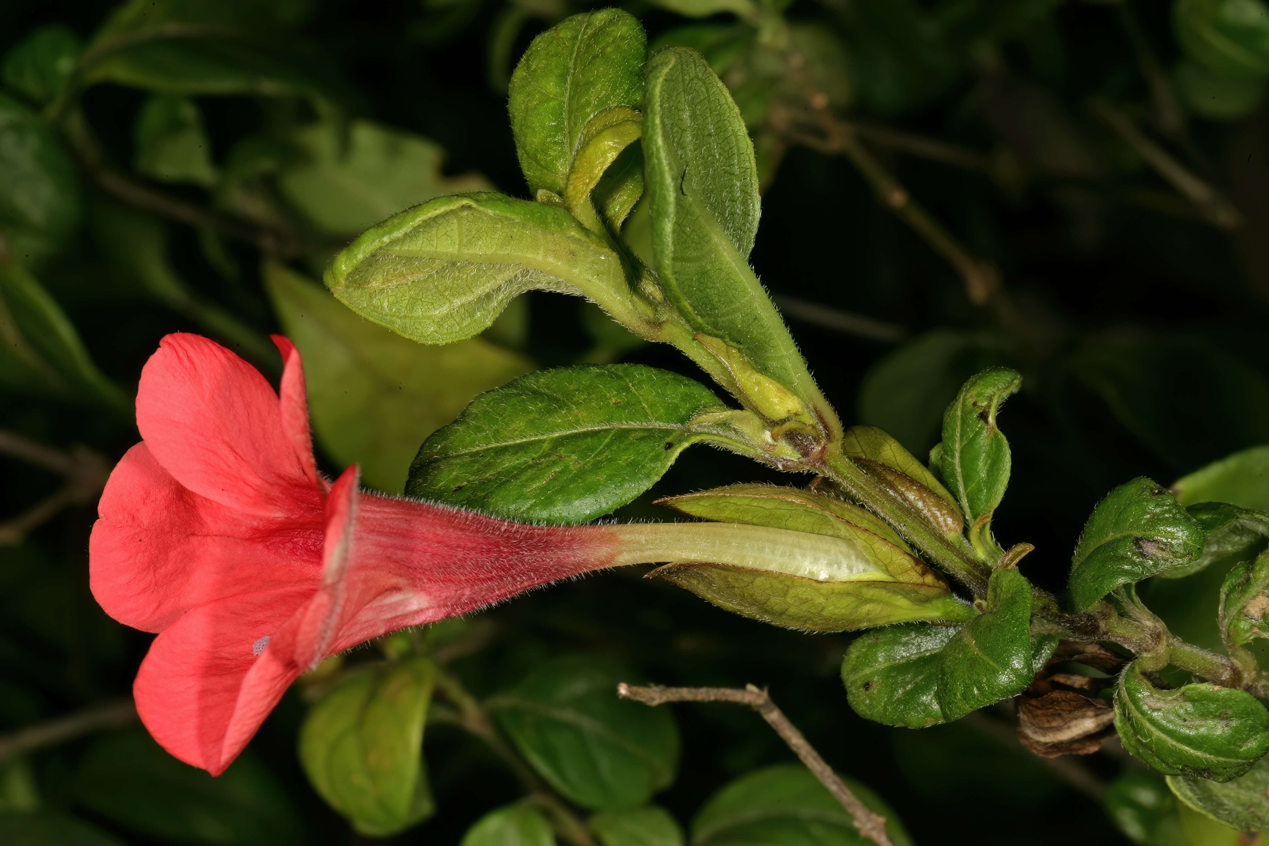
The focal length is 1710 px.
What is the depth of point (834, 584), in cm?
11.9
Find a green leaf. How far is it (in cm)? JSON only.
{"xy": [710, 214], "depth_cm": 10.9}
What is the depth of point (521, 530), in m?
0.126
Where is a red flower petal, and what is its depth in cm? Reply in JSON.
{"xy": [185, 547], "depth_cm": 12.4}
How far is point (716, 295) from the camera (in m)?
0.111
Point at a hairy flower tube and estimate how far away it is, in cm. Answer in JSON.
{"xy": [319, 550], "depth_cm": 12.2}
